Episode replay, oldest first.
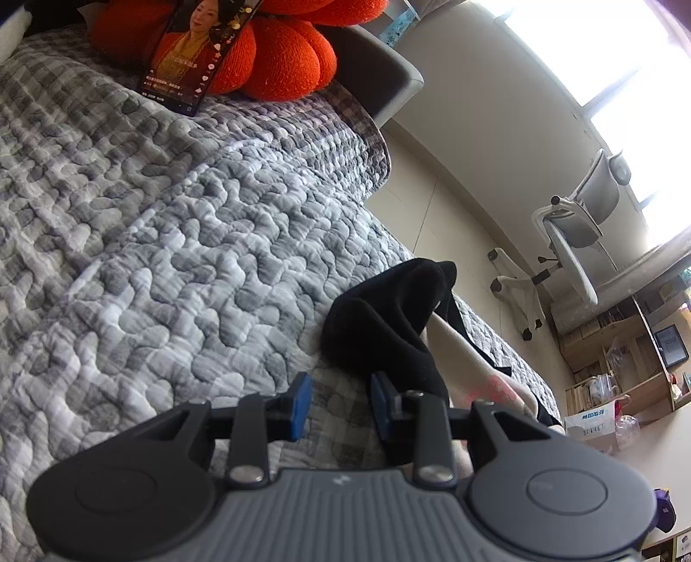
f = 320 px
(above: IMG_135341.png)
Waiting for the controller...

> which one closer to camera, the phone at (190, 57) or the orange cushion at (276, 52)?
the phone
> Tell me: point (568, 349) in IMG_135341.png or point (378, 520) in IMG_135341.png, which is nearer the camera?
point (378, 520) in IMG_135341.png
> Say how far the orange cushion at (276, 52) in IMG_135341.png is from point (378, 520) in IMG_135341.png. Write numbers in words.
forty-one centimetres
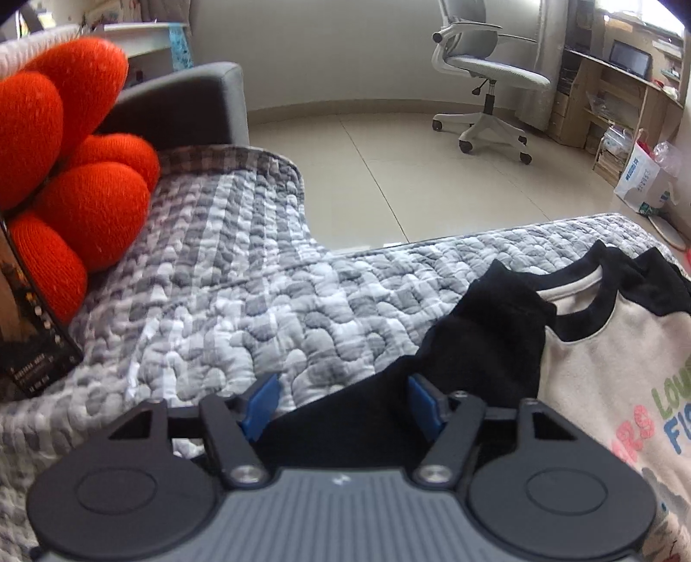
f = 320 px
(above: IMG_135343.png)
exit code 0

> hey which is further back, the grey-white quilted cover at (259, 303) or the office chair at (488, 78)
the office chair
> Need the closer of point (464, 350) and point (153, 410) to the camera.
point (153, 410)
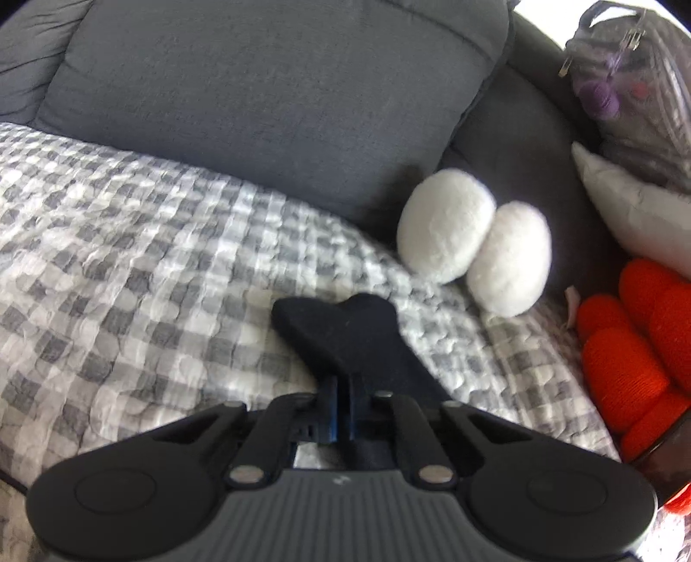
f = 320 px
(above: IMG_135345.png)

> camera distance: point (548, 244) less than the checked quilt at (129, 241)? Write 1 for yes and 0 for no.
0
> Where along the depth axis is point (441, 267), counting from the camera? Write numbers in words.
twenty-seven centimetres
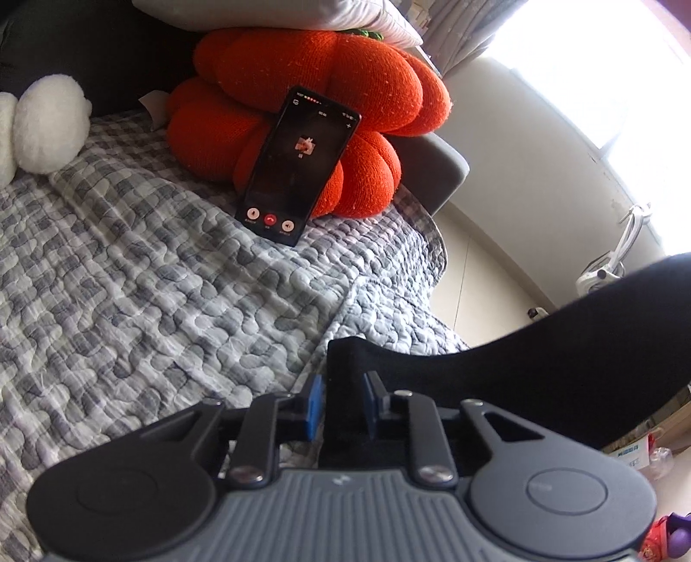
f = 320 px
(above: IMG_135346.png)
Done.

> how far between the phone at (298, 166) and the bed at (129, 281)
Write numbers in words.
nineteen centimetres
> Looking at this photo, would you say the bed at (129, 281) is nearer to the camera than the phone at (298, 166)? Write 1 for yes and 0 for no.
1
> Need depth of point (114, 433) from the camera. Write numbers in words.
sixteen centimetres
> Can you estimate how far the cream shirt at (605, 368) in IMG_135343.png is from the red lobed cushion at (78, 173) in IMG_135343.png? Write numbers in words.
forty-seven centimetres
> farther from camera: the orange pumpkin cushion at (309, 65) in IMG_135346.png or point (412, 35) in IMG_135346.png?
point (412, 35) in IMG_135346.png
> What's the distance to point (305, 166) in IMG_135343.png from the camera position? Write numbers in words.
one hundred twenty-five centimetres
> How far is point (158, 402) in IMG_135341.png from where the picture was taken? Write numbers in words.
thirteen centimetres
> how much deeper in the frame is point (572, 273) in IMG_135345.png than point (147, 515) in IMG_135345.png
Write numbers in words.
thirty-three centimetres
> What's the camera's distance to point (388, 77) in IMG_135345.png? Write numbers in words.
twenty-six centimetres
